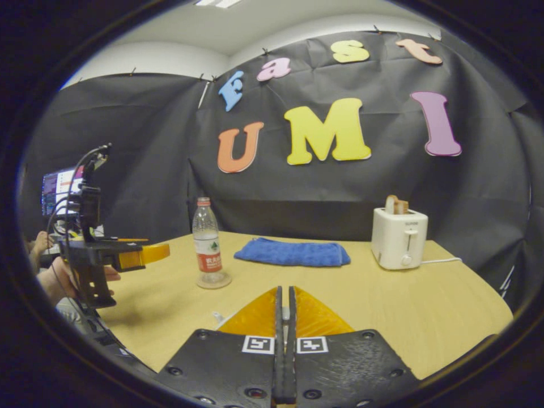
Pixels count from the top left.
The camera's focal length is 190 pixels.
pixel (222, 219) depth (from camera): 97.8 cm
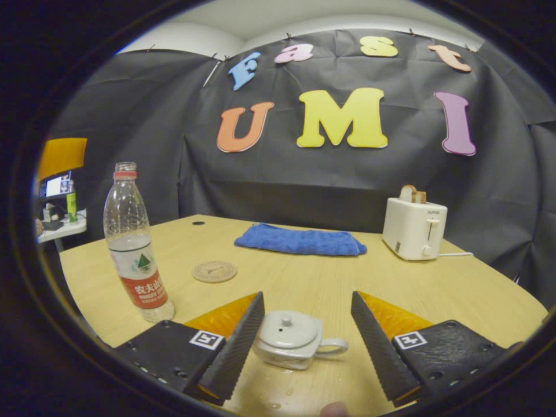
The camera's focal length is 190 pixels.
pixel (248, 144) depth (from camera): 80.2 cm
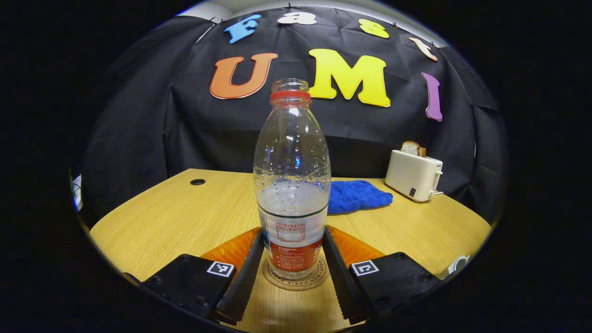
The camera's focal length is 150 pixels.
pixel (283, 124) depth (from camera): 8.9 cm
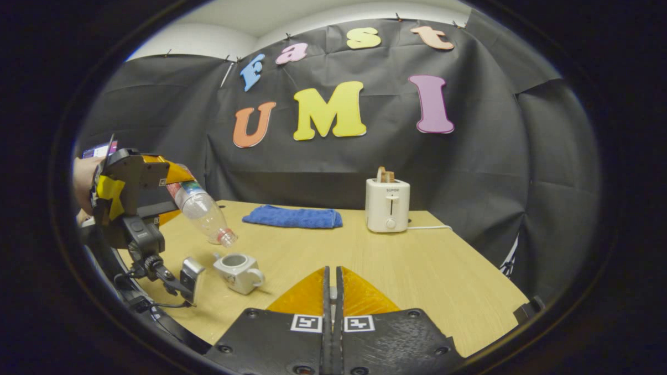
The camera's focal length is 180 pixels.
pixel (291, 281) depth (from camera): 26.2 cm
